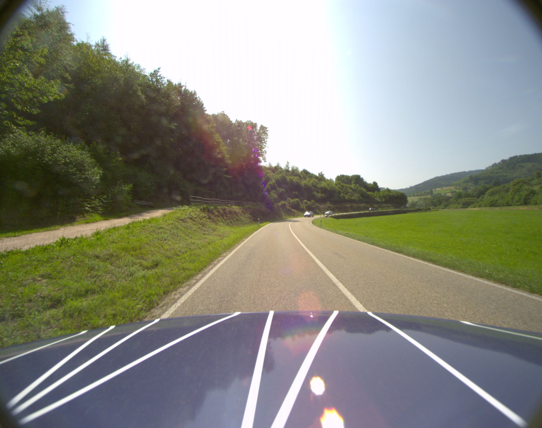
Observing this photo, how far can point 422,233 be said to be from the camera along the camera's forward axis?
19.7m

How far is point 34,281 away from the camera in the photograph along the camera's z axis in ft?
11.0

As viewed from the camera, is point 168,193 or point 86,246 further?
point 168,193

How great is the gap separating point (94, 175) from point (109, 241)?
239 inches

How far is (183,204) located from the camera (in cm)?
2210

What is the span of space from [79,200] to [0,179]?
8.25ft

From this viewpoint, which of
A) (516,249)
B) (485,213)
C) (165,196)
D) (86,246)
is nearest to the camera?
(86,246)

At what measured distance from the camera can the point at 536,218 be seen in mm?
25803

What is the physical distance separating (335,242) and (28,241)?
1183 centimetres

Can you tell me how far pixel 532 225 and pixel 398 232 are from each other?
12889 millimetres

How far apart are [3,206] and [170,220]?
6001 millimetres

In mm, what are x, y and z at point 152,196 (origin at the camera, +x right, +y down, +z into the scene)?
(-11766, -1904, 18799)

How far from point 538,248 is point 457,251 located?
424 cm

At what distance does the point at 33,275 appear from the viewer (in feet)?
11.9

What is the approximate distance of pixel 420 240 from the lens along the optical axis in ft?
47.6

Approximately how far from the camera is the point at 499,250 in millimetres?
9819

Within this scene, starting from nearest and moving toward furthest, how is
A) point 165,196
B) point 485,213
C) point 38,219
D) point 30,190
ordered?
point 38,219 < point 30,190 < point 165,196 < point 485,213

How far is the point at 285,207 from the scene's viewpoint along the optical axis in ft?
198

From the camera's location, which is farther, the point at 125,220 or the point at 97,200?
the point at 97,200

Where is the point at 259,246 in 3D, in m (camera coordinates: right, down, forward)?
(-0.66, 1.60, 9.92)

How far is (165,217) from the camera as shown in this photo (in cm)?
1212

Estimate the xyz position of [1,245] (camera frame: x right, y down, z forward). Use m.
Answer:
(-7.61, 0.84, 5.35)

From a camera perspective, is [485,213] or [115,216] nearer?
[115,216]
